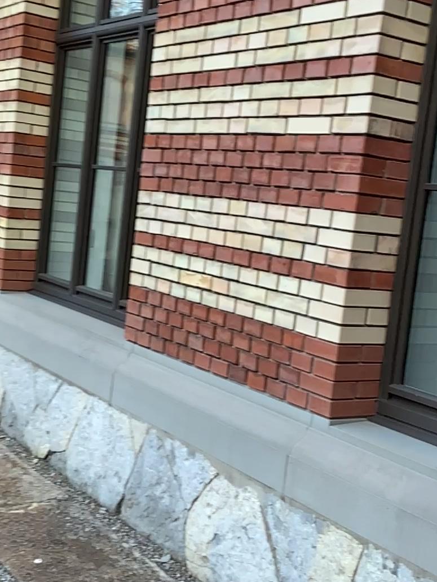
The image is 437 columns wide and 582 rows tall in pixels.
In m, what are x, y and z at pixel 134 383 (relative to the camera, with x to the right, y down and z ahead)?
(-0.40, 0.44, 4.28)

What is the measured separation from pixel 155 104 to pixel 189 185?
0.52 metres

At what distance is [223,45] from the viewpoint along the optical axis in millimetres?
3935

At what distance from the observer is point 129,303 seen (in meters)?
4.47

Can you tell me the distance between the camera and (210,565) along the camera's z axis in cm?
373

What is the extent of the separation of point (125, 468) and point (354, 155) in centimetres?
195

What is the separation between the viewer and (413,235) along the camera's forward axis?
139 inches

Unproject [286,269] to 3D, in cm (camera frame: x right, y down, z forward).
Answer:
(27, -9, 359)

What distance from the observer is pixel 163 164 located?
14.1 ft

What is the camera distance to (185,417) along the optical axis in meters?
3.95

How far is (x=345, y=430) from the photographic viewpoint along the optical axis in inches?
131

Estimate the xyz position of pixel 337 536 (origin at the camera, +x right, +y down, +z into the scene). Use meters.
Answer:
(0.41, 0.85, 3.15)

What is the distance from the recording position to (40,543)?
12.9ft

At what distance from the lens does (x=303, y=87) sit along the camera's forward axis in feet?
11.5
